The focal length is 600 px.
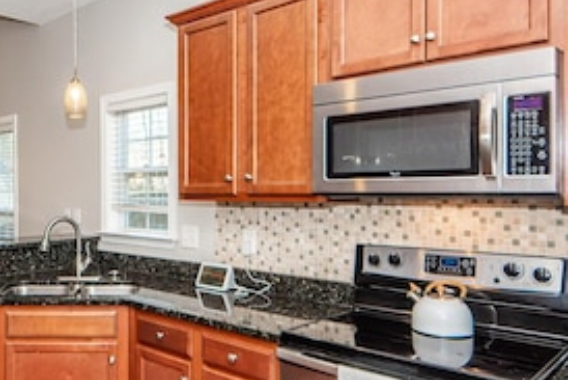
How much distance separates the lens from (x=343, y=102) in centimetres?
236

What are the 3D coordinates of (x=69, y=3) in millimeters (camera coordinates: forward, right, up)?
(4056, -1478, 1268)

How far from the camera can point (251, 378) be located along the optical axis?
89.3 inches

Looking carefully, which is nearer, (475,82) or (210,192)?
(475,82)

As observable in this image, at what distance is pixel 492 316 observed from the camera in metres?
2.28

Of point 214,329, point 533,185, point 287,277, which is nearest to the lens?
point 533,185

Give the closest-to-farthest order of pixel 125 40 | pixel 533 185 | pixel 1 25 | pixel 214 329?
pixel 533 185, pixel 214 329, pixel 125 40, pixel 1 25

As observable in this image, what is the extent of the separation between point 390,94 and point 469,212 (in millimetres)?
567

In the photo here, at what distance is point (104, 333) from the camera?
108 inches

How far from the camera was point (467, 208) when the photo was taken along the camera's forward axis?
96.6 inches

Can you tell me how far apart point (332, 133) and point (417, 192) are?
0.41 meters

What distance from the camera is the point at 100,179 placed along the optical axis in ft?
12.8

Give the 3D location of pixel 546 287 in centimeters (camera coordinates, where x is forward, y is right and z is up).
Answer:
(223, 87, -35)

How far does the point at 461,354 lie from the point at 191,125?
62.5 inches

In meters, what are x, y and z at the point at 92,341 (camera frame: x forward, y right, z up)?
(2.73, -0.92, -0.73)

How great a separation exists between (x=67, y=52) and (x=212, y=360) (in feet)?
9.14

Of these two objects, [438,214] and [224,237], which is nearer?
[438,214]

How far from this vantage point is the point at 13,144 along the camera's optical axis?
4.77 m

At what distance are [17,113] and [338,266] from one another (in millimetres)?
3262

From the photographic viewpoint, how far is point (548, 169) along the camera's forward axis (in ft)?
6.43

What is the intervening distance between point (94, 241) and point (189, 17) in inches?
66.3

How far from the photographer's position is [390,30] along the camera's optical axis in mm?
2316

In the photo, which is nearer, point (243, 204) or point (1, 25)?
point (243, 204)
